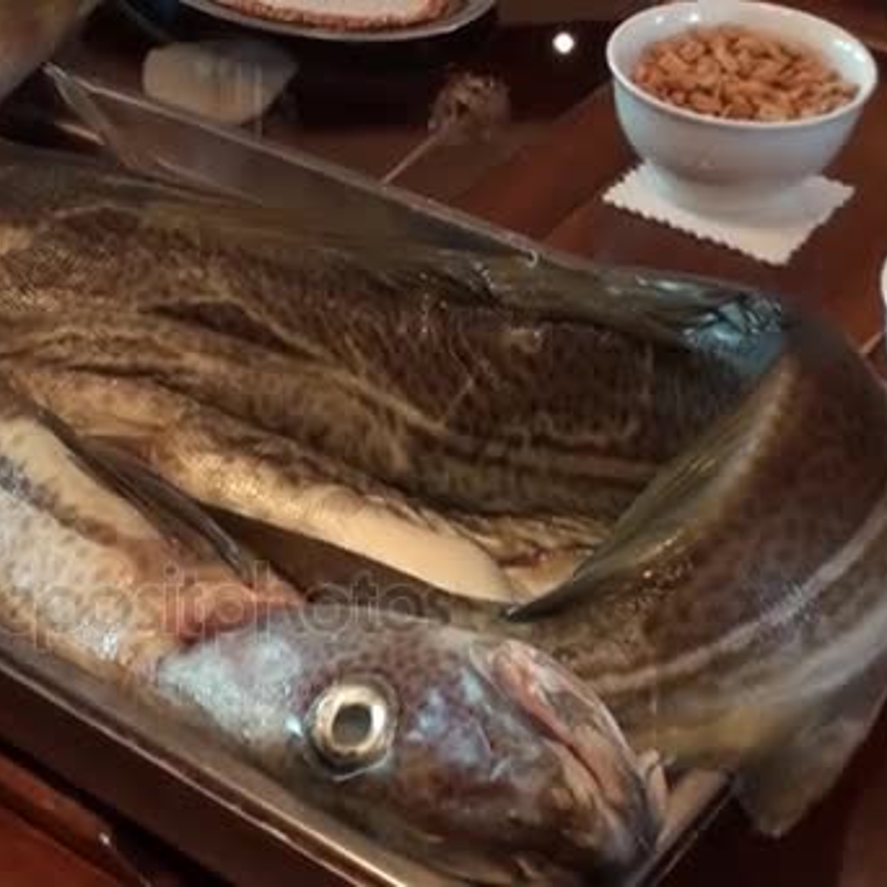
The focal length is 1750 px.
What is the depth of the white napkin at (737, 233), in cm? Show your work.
Edges: (604, 191), (843, 205)
Real size ≈ 14.7 cm
Apparent size = sqrt((843 - 604)^2 + (205 - 191)^2) = 239 px
Depth = focal length * real size / apparent size = 1750 * 14.7 / 239 = 107.6 cm
